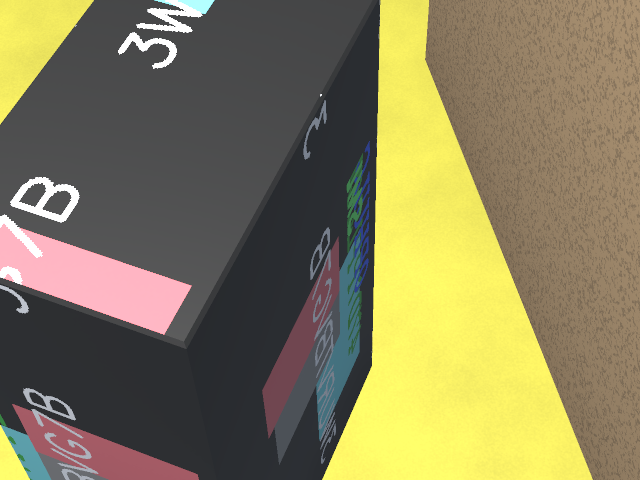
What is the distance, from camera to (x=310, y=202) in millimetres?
245

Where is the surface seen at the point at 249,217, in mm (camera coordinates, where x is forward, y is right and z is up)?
(213, -13, 4)

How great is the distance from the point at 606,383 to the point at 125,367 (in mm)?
161

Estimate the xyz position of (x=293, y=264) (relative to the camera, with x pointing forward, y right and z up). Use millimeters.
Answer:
(247, -6, -5)

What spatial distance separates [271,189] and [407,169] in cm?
21.5

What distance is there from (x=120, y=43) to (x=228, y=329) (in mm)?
67

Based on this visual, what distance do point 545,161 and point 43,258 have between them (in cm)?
17.6

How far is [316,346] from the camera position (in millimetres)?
292

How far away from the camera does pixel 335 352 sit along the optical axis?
1.038 ft

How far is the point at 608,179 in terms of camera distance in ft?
0.96

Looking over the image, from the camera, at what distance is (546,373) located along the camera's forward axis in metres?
0.38

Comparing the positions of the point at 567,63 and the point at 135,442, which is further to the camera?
the point at 567,63

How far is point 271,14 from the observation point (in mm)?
245

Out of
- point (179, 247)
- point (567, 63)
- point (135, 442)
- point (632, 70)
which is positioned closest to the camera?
point (179, 247)

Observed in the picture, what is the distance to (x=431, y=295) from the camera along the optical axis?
1.295ft

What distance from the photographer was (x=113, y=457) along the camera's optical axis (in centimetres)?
25.5

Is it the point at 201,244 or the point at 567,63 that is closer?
the point at 201,244

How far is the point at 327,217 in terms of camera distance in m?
0.26

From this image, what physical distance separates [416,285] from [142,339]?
0.675 ft

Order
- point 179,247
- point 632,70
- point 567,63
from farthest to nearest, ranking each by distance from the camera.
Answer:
1. point 567,63
2. point 632,70
3. point 179,247

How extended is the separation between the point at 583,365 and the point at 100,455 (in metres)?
0.15

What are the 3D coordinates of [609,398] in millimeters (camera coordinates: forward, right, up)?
(324, 81, -45)
